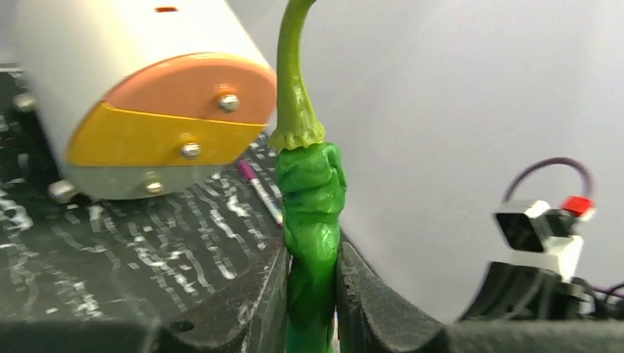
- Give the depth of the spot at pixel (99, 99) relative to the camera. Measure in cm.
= 35.3
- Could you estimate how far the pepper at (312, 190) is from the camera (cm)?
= 12.7
